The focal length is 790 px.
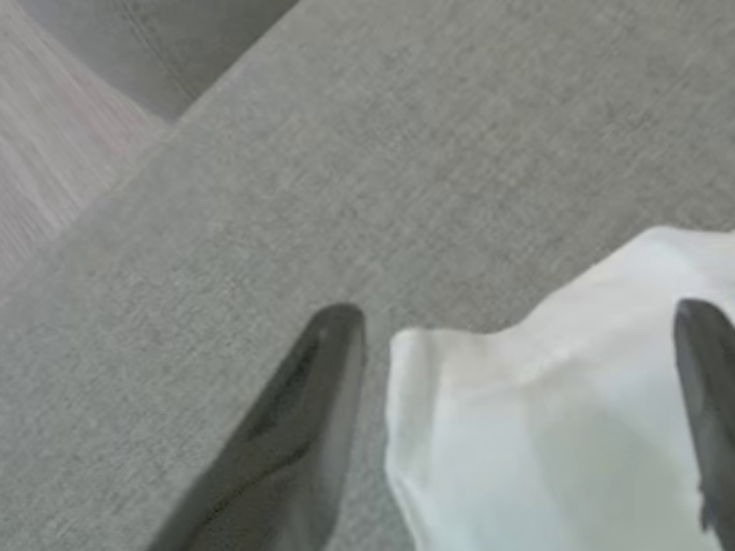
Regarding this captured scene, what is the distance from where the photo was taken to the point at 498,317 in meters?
0.163

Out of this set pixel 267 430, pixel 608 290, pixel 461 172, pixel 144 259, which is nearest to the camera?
pixel 267 430

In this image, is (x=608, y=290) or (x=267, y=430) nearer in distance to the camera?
(x=267, y=430)

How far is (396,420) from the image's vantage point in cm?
14.3

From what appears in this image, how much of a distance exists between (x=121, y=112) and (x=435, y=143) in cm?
52.4

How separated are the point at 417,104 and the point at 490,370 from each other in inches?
2.88

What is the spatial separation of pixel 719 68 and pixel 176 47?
24.2 cm

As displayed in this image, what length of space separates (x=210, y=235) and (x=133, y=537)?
0.230 feet

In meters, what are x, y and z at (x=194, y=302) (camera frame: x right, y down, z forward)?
(-0.039, 0.006, 0.195)

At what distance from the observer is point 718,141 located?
0.153m

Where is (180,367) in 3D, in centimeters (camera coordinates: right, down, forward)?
(-4.2, 2.1, 19.1)

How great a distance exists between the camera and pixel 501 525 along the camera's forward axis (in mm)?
135

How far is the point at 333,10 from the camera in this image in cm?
20.9

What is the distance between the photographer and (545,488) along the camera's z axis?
0.442 feet

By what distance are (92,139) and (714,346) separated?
635 millimetres

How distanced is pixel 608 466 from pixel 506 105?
84 millimetres

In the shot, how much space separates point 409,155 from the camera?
183mm

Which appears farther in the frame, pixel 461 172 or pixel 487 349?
pixel 461 172

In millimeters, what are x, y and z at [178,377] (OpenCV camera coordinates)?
(-42, 23, 191)

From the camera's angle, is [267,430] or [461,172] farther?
[461,172]

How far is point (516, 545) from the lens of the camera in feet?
0.440

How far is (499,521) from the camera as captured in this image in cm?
13.6

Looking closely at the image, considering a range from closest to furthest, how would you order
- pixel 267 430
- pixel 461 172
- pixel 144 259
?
pixel 267 430 → pixel 461 172 → pixel 144 259
